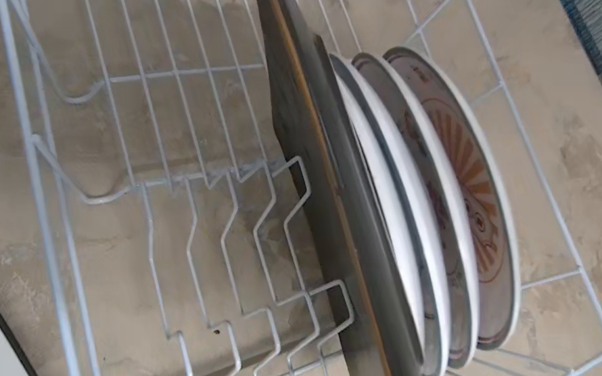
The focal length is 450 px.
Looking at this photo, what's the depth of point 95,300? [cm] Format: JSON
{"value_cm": 30.5}
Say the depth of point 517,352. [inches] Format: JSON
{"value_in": 16.5}
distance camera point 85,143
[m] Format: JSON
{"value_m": 0.339}
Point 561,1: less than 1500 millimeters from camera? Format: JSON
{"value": true}
